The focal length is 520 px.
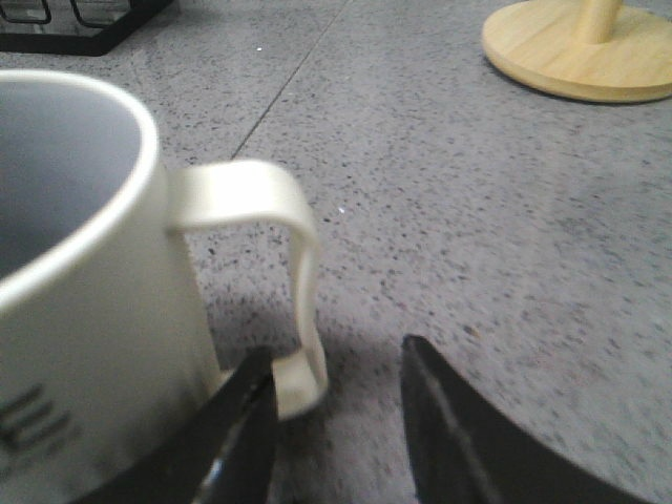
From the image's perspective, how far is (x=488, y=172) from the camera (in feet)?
0.78

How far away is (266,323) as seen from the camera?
176mm

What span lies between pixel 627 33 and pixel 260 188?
322mm

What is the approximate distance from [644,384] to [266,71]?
26.6cm

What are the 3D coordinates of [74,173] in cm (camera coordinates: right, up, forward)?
(-5.4, 1.4, 10.8)

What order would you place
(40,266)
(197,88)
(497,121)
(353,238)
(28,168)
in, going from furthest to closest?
(197,88)
(497,121)
(353,238)
(28,168)
(40,266)

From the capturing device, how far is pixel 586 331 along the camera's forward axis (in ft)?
0.55

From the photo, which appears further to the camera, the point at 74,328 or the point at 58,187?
the point at 58,187

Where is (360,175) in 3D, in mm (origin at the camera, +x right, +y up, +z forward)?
(13, 30, 239)

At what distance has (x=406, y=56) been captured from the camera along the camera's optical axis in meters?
0.34

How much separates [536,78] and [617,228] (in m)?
0.12

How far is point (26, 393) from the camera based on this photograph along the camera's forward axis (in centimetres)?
6.8

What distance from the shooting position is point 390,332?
17.1cm

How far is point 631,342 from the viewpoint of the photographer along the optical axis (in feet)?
0.54

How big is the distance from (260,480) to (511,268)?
0.13 meters

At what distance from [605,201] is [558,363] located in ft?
0.30

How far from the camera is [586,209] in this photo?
21.5 cm

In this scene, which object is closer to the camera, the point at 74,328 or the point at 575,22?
the point at 74,328

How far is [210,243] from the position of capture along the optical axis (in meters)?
0.21

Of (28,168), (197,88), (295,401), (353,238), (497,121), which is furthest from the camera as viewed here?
(197,88)

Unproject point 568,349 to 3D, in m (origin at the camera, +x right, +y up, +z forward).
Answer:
(0.074, -0.034, 0.164)

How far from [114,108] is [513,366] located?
132mm

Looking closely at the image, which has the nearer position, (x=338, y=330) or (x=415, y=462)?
(x=415, y=462)
